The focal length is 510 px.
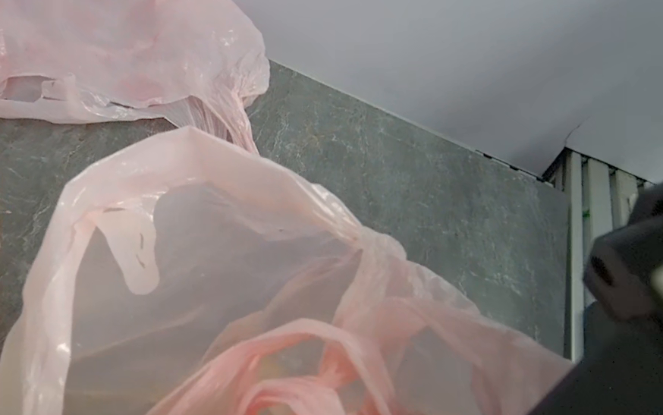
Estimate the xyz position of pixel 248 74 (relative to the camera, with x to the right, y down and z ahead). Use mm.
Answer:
(-85, -123, 505)

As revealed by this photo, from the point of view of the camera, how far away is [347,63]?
0.661 metres

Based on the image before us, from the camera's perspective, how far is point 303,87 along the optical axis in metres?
0.596

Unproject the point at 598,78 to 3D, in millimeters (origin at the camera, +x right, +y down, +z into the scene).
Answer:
(261, -123, 623)

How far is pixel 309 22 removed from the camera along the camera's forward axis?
64.6 cm

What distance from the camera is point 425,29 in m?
0.622

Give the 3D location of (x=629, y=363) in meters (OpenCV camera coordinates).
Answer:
(0.054, 0.028, 0.114)

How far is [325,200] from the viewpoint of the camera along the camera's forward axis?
0.183 m

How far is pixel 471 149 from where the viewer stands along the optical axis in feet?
2.212

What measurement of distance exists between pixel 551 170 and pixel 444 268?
0.284 meters

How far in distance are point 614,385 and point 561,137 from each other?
0.598 m

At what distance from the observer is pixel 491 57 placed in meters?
0.627

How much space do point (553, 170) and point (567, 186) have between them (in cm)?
6.4

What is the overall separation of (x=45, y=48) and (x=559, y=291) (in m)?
0.511

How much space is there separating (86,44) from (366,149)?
0.308 metres

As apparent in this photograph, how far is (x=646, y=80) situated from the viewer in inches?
24.26

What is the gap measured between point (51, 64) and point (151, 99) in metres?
0.098

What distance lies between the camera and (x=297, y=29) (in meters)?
0.655
